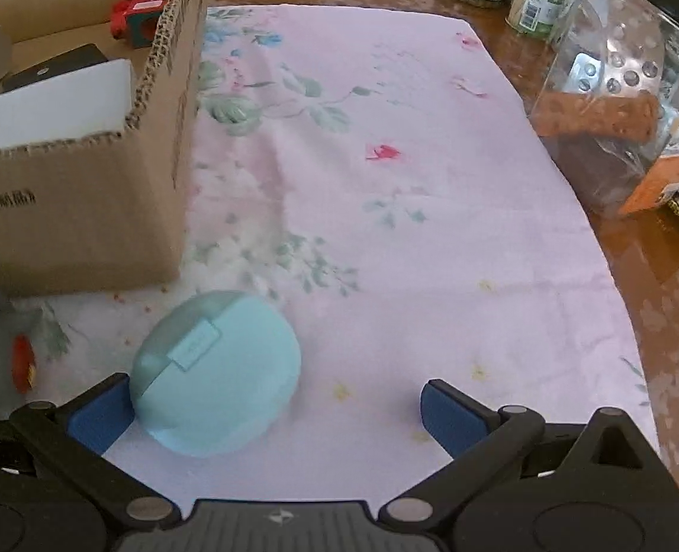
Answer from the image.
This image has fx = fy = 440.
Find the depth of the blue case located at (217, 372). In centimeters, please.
Its depth is about 11.8cm.

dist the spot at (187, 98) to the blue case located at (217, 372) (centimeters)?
Somewhere around 13.3cm.

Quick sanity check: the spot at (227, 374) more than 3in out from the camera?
yes

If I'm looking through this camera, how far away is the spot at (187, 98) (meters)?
Depth: 0.184m.

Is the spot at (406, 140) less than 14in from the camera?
yes

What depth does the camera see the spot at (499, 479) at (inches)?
About 2.7in.

